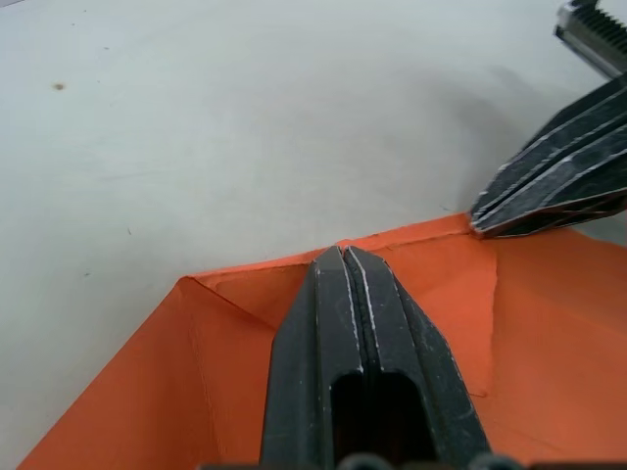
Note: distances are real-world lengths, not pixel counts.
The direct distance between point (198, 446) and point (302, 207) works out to 7.1 centimetres.
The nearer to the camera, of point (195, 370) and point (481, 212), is point (195, 370).
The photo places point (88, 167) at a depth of 12.6 centimetres.
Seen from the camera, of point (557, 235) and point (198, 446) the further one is point (557, 235).
